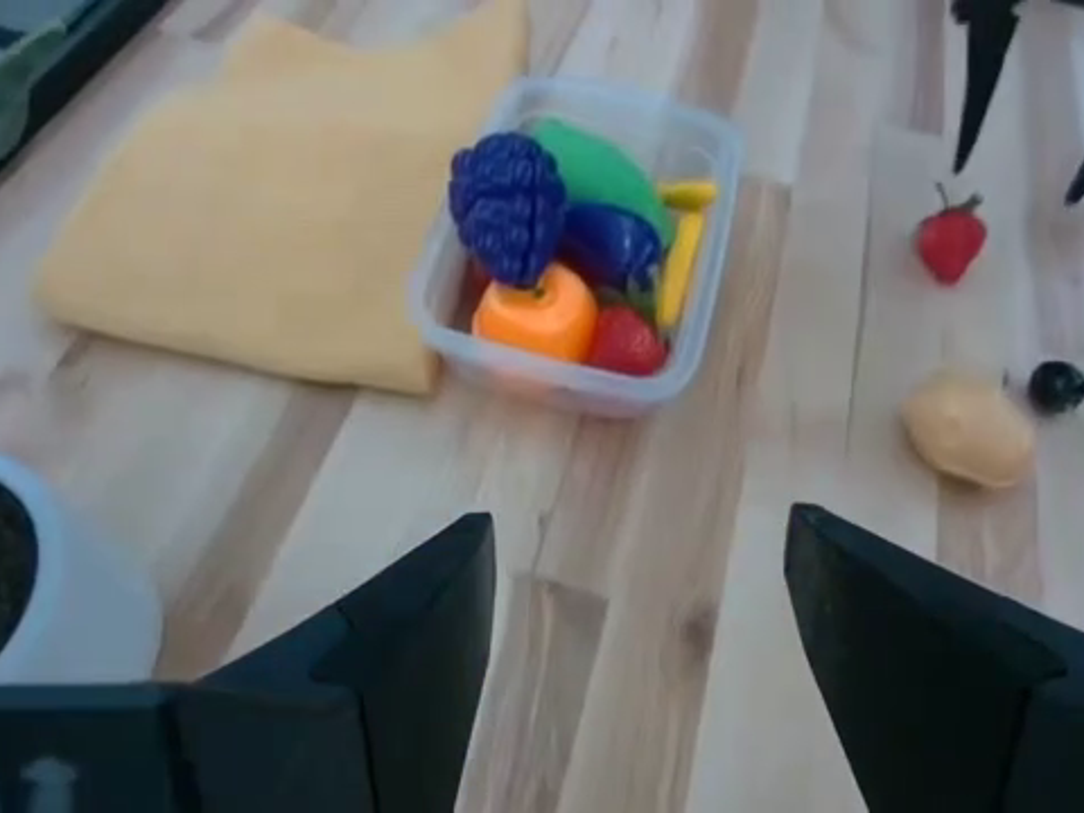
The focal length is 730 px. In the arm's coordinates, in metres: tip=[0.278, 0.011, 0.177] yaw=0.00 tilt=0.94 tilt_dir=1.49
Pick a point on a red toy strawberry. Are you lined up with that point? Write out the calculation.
Red toy strawberry: pixel (951, 233)
Spot straight below the gripper: (540, 748)
Error right in the picture ≈ 0.205 m
Error up in the picture ≈ 0.244 m
Picture right, in the arm's axes = (cos(yaw), sin(yaw)) = (cos(0.00), sin(0.00)) = (1.000, 0.000)
Picture up, in the arm's axes = (-sin(yaw), cos(yaw)) = (0.000, 1.000)
Move = error right × picture right + error up × picture up = 0.205 × (1.000, 0.000) + 0.244 × (0.000, 1.000) = (0.205, 0.244) m
Goal = tip + move = (0.278, 0.011) + (0.205, 0.244) = (0.483, 0.255) m
Distance to move = √(0.205² + 0.244²) = 0.319 m
Lined up (within 0.02 m)? 0.319 ≥ 0.02, so no
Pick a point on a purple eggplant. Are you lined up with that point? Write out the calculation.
Purple eggplant: pixel (610, 247)
Spot straight below the gripper: (540, 748)
Error right in the picture ≈ 0.021 m
Error up in the picture ≈ 0.191 m
Picture right, in the arm's axes = (cos(yaw), sin(yaw)) = (cos(0.00), sin(0.00)) = (1.000, 0.000)
Picture up, in the arm's axes = (-sin(yaw), cos(yaw)) = (0.000, 1.000)
Move = error right × picture right + error up × picture up = 0.021 × (1.000, 0.000) + 0.191 × (0.000, 1.000) = (0.021, 0.191) m
Goal = tip + move = (0.278, 0.011) + (0.021, 0.191) = (0.299, 0.202) m
Distance to move = √(0.021² + 0.191²) = 0.192 m
Lined up (within 0.02 m)? 0.192 ≥ 0.02, so no
